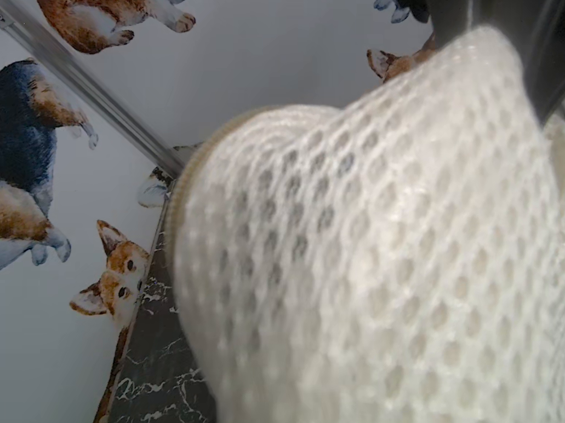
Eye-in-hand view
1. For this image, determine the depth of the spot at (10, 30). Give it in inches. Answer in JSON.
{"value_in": 23.6}
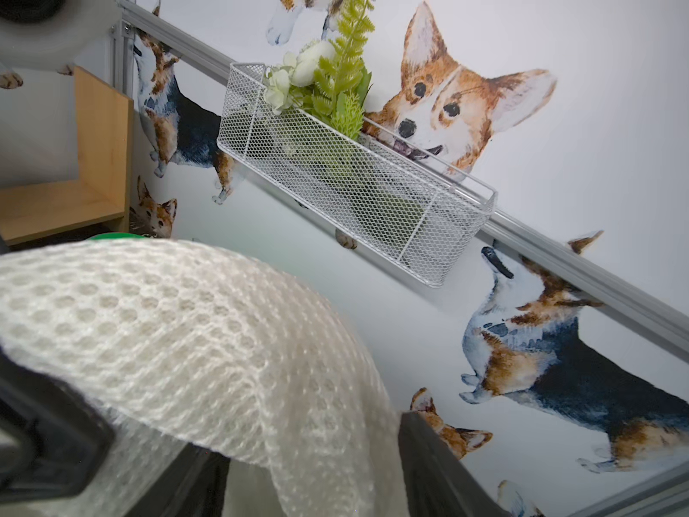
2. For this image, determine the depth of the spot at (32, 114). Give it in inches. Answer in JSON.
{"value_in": 20.1}
